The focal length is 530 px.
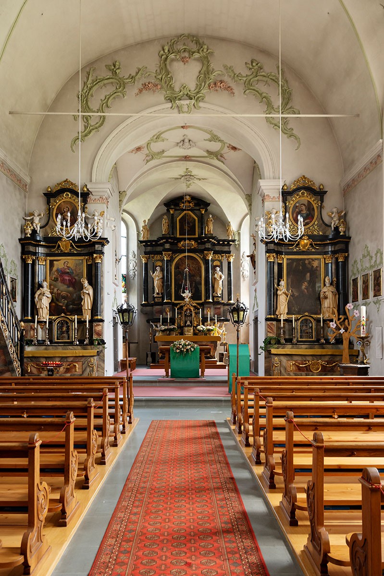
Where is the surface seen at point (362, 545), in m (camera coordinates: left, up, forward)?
(-0.84, -1.27, 2.61)

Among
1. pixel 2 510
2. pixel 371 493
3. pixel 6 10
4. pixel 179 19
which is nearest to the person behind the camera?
pixel 371 493

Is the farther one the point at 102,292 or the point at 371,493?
the point at 102,292

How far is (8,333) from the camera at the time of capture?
11.8 m

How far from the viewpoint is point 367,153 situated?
13414 mm

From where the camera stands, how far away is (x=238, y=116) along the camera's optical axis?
15.6m

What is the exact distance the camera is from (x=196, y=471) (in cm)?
604

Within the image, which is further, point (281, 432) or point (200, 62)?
point (200, 62)

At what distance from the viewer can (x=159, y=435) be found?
8.22 metres

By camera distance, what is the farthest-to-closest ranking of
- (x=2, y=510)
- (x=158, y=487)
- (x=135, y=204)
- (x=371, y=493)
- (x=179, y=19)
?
1. (x=135, y=204)
2. (x=179, y=19)
3. (x=158, y=487)
4. (x=2, y=510)
5. (x=371, y=493)

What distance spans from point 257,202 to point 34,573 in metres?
15.9

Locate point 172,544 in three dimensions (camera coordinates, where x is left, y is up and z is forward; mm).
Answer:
(143, -1905, 3928)

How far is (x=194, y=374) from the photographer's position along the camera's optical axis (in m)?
15.3

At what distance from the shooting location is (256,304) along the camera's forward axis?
18.6 metres

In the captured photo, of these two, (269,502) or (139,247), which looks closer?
(269,502)

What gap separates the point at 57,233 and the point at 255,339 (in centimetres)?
764

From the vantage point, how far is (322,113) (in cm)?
1575

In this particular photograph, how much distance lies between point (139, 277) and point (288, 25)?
15.1m

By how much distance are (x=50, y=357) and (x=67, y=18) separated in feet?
29.4

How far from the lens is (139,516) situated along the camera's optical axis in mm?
4570

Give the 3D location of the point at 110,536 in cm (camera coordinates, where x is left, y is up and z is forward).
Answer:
(63, -194, 412)

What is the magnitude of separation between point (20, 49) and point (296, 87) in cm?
780

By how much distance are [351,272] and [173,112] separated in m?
7.10
